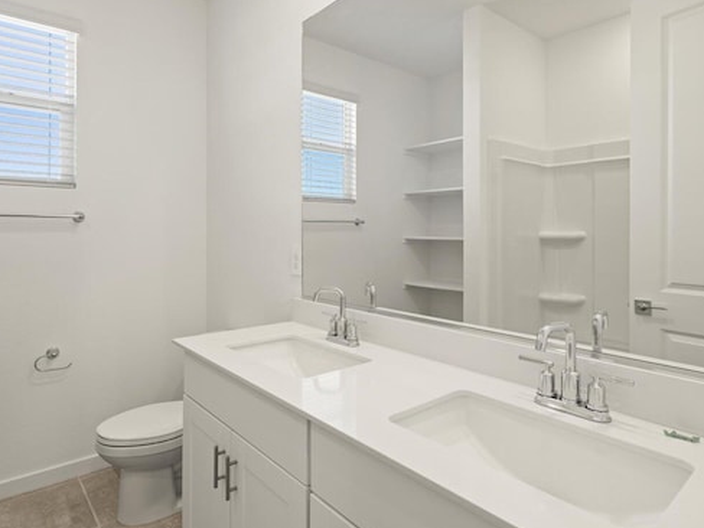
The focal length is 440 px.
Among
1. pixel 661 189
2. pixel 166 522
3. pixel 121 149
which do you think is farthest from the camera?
pixel 121 149

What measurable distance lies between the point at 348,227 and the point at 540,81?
0.87 meters

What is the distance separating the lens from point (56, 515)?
6.22 ft

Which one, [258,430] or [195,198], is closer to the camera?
[258,430]

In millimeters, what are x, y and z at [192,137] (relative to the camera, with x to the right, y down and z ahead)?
(-964, -761, 2518)

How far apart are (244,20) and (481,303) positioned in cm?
190

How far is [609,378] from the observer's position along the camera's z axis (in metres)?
1.04

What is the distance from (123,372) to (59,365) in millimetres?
319

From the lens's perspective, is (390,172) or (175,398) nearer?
(390,172)

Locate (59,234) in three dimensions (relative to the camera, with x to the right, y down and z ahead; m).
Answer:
(-1.47, -0.15, 2.07)

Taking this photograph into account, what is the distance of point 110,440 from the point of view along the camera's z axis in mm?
1782

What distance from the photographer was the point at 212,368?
141 centimetres

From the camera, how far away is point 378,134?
1624 mm

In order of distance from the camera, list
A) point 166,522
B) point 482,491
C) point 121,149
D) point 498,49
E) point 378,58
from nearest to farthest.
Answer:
point 482,491 → point 498,49 → point 378,58 → point 166,522 → point 121,149

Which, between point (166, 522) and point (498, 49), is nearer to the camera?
point (498, 49)

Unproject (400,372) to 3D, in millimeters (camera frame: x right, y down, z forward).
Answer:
(130, 304, 1279)

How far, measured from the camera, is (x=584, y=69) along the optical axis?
1.08 meters

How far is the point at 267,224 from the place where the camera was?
83.5 inches

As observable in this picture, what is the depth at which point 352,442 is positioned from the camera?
2.87 ft

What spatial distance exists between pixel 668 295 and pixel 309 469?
87 cm

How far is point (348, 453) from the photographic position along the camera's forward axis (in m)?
0.92

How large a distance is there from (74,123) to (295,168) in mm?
1197

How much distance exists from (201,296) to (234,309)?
374 mm
